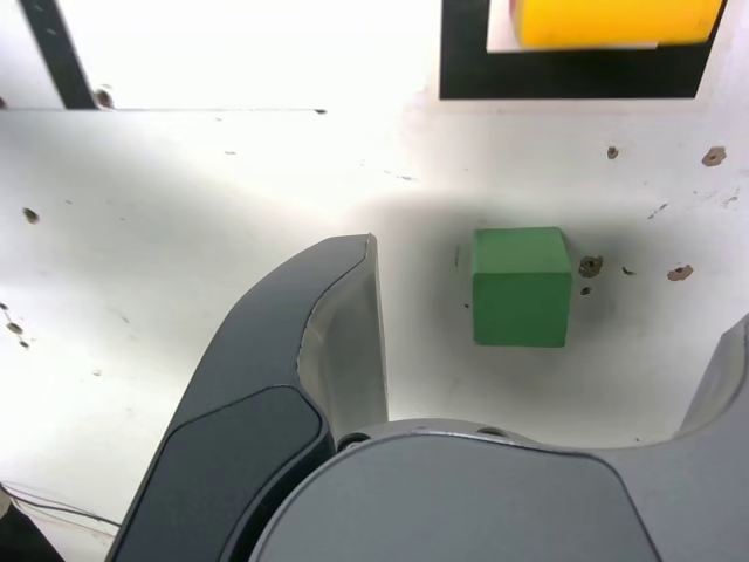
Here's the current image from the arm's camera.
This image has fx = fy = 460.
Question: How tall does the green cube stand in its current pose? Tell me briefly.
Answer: In this pose, the height of the green cube is 40 mm.

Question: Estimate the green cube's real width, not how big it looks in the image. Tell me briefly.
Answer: The span of the green cube from edge to edge is 39 mm.

